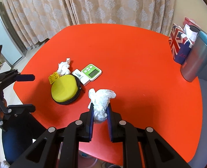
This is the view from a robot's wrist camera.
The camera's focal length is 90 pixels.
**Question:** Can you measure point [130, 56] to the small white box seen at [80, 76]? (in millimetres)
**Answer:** ~159 mm

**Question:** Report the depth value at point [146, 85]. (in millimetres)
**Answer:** ~199 mm

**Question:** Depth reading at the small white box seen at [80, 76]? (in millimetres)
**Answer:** ~222 mm

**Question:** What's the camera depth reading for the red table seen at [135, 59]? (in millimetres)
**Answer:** ~246 mm

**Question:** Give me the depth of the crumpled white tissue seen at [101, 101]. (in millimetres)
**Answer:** ~108 mm

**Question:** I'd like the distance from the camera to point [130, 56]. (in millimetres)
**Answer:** ~255 mm

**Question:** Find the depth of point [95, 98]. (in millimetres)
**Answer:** ~114 mm

